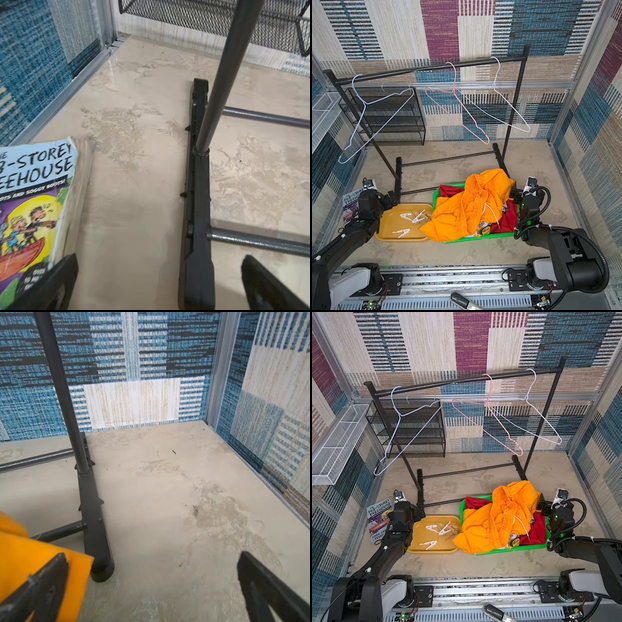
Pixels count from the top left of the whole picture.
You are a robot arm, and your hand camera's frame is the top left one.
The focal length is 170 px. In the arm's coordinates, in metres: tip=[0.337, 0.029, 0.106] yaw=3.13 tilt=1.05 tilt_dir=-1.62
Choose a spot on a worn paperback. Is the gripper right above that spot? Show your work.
Worn paperback: pixel (9, 204)
Going straight down, the gripper lands at: (154, 258)
Error right in the picture ≈ -0.134 m
Error up in the picture ≈ 0.038 m
Picture right, in the arm's axes = (cos(yaw), sin(yaw)) = (cos(3.13), sin(3.13)) = (-1.000, 0.012)
Picture up, in the arm's axes = (-sin(yaw), cos(yaw)) = (-0.012, -1.000)
Move = error right × picture right + error up × picture up = -0.134 × (-1.000, 0.012) + 0.038 × (-0.012, -1.000) = (0.134, -0.040) m
Target = tip + move = (0.337, 0.029) + (0.134, -0.040) = (0.471, -0.011) m
Distance to move = √(0.134² + (-0.040)²) = 0.140 m
Lined up (within 0.02 m)? 0.140 ≥ 0.02, so no
